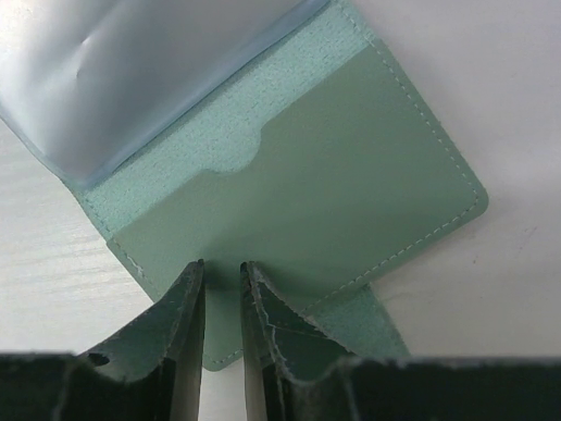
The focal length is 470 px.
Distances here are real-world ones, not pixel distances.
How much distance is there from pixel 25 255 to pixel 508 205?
157mm

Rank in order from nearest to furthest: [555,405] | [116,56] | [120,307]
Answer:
[555,405] → [116,56] → [120,307]

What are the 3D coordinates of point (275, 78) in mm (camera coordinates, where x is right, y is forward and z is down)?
(-2, 139, -39)

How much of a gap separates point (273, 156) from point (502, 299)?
0.084 metres

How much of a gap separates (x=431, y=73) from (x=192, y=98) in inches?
2.75

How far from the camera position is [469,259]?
0.151 metres

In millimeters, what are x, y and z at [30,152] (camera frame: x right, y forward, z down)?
(-83, 148, -19)

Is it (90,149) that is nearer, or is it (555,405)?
(555,405)

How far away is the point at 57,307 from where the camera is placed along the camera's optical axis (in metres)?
0.156

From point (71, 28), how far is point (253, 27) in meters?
0.052

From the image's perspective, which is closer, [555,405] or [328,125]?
[555,405]

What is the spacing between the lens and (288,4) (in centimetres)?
13.5

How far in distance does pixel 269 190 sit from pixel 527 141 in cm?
7.6

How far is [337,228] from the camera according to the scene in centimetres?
14.6

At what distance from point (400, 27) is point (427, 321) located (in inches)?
3.54

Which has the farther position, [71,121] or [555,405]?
[71,121]

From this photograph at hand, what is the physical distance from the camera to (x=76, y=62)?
0.430 feet

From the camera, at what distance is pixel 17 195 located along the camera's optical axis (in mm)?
150

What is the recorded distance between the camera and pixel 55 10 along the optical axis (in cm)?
12.7

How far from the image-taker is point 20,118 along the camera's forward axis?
13.4 cm

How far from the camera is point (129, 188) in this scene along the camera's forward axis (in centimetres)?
14.5

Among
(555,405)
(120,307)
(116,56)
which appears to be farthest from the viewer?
(120,307)

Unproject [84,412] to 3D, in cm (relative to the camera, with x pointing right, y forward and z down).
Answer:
(-1.5, 3.5, 1.6)
